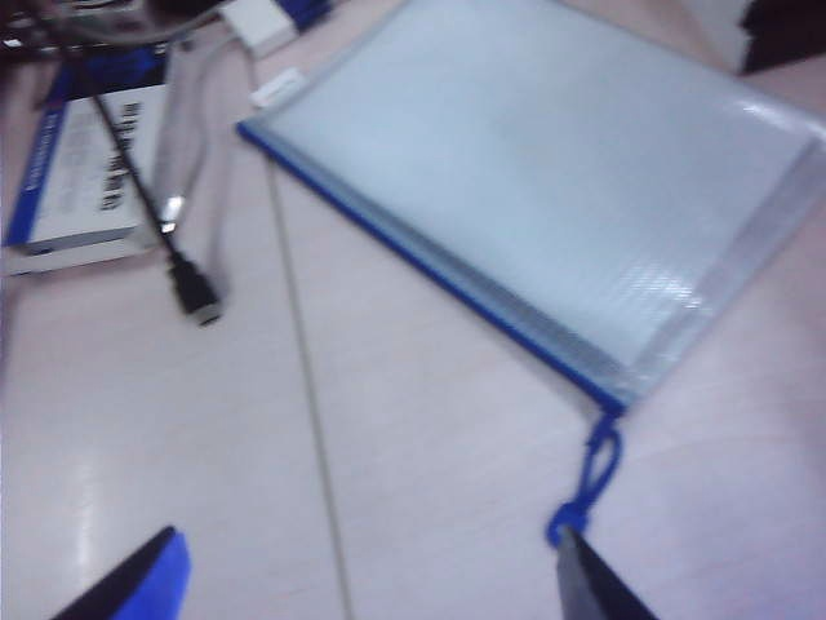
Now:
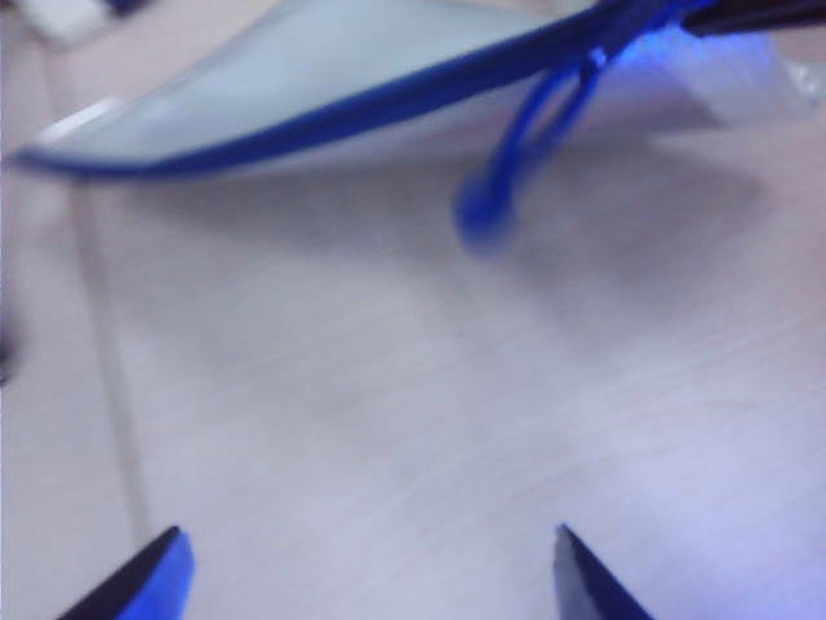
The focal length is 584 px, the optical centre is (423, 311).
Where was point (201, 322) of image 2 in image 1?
[367, 283]
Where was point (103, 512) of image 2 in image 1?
[287, 424]
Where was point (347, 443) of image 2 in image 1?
[483, 391]
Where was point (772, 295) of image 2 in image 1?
out of view
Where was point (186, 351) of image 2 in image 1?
[354, 306]
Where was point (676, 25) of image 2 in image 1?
moved
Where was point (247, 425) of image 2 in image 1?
[400, 369]
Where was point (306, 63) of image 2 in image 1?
[462, 70]
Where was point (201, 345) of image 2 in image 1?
[366, 302]
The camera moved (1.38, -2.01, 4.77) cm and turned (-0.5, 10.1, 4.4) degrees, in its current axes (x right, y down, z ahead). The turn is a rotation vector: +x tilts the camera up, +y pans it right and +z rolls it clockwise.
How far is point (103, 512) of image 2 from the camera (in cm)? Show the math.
Same point in image 1: (287, 424)
Lens distortion: small
Without the rotation = (287, 424) rotated by (0.5, -10.1, -4.4) degrees = (183, 440)
Disparity in x = 183 - 103 = 80 px
Pixels from centre = 183 - 423 = -240 px
Depth = (focal length · move right - pixels from centre · move ahead) / disparity = (584 · 1.38 - (-240) · 4.77) / 80 = (805.92 - (-1144.8)) / 80 = 1950.72 / 80 = 24.4 cm
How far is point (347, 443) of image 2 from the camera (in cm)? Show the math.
Same point in image 1: (483, 391)
Lens distortion: small
Without the rotation = (483, 391) rotated by (0.5, -10.1, -4.4) degrees = (386, 385)
Disparity in y = 385 - 443 = -58 px
Pixels from centre = 385 - 311 = 74 px
Depth = (focal length · move down - pixels from centre · move ahead) / disparity = (584 · (-2.01) - 74 · 4.77) / (-58) = (-1173.84 - 352.98) / (-58) = -1526.82 / (-58) = 26.3 cm
